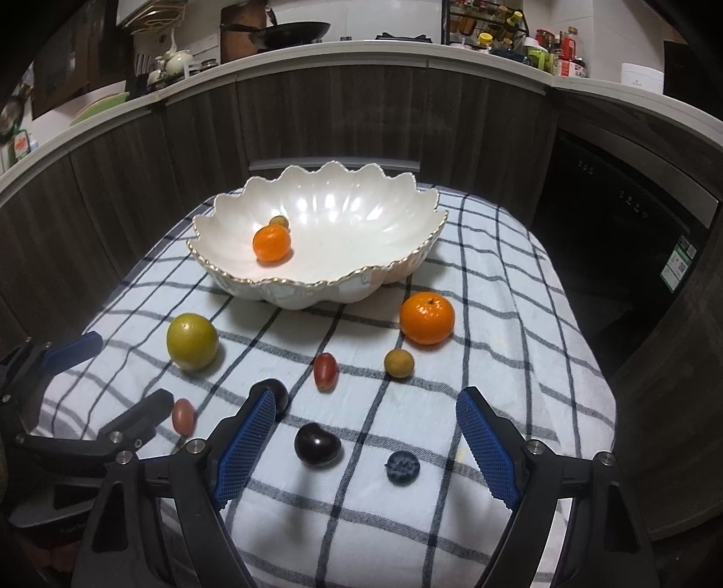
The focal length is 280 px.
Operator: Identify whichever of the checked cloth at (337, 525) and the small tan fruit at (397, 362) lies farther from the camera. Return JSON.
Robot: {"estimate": "small tan fruit"}
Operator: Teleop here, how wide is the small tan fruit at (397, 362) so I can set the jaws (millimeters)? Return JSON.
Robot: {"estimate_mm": 22}
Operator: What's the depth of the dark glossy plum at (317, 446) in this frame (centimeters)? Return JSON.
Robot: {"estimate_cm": 15.1}
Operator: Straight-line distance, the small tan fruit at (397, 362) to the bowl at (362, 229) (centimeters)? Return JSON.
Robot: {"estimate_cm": 21.2}
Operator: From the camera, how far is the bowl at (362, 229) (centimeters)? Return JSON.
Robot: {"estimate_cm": 35.2}
